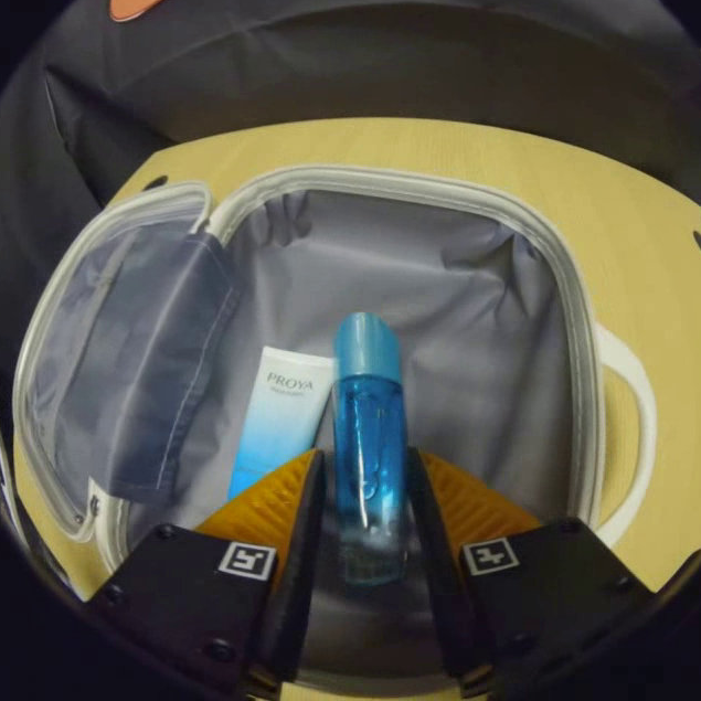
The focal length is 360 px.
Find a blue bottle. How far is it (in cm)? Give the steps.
Pixel: (369, 403)
Opposite edges: (332, 450), (407, 450)
Size in the image = 407 - 332 = 75 px
True size: about 2.9 cm
Distance = focal length * true size / size in the image = 360 * 2.9 / 75 = 13.9 cm
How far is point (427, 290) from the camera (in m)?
0.240
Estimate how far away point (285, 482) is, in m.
0.117
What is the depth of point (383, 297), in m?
0.242
